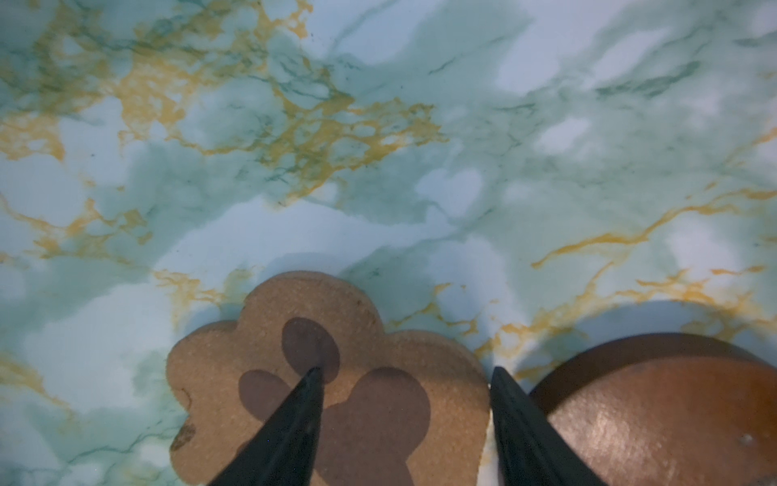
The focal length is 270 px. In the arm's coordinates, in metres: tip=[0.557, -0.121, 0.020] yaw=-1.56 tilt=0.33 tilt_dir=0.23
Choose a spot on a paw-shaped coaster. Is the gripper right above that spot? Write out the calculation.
Paw-shaped coaster: pixel (378, 412)
Going straight down, the gripper lands at: (403, 379)
Gap right in the picture ≈ -0.008 m
Gap up in the picture ≈ -0.013 m
Picture right, in the arm's axes = (cos(yaw), sin(yaw)) = (cos(-1.56), sin(-1.56)) = (0.011, -1.000)
Picture up, in the arm's axes = (-sin(yaw), cos(yaw)) = (1.000, 0.011)
Move = gap right × picture right + gap up × picture up = -0.008 × (0.011, -1.000) + (-0.013) × (1.000, 0.011) = (-0.013, 0.008) m
Target = tip + move = (0.557, -0.121) + (-0.013, 0.008) = (0.544, -0.113) m
Distance to move = √((-0.013)² + 0.008²) = 0.015 m
Lined up (within 0.02 m)? 0.015 < 0.02, so yes
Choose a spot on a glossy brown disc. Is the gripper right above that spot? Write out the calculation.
Glossy brown disc: pixel (656, 412)
Going straight down, the gripper lands at: (403, 379)
Gap right in the picture ≈ 0.079 m
Gap up in the picture ≈ -0.003 m
Picture right, in the arm's axes = (cos(yaw), sin(yaw)) = (cos(-1.56), sin(-1.56)) = (0.011, -1.000)
Picture up, in the arm's axes = (-sin(yaw), cos(yaw)) = (1.000, 0.011)
Move = gap right × picture right + gap up × picture up = 0.079 × (0.011, -1.000) + (-0.003) × (1.000, 0.011) = (-0.002, -0.079) m
Target = tip + move = (0.557, -0.121) + (-0.002, -0.079) = (0.555, -0.200) m
Distance to move = √((-0.002)² + (-0.079)²) = 0.079 m
Lined up (within 0.02 m)? 0.079 ≥ 0.02, so no
